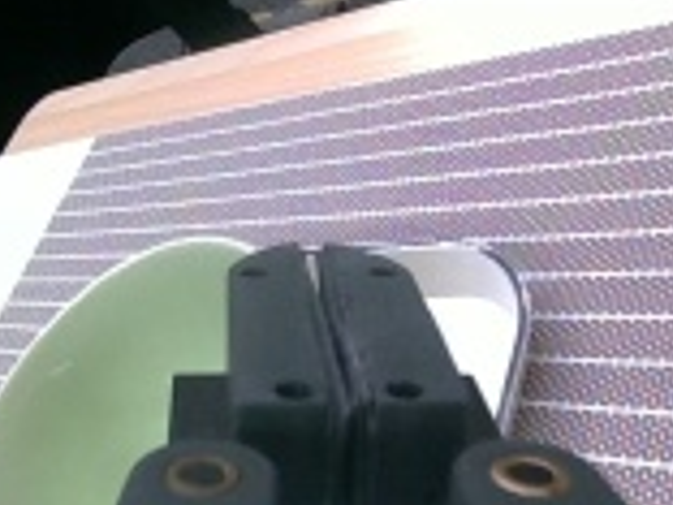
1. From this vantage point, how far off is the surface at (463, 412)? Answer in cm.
About 8.7 centimetres.
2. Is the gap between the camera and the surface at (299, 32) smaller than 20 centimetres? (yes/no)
No.
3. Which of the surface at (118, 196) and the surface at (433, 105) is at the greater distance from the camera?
The surface at (118, 196).
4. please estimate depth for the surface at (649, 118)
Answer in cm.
About 27.6 centimetres.
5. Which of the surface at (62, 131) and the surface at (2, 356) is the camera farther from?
The surface at (62, 131).
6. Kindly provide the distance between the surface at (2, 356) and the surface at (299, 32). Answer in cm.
About 20.4 centimetres.
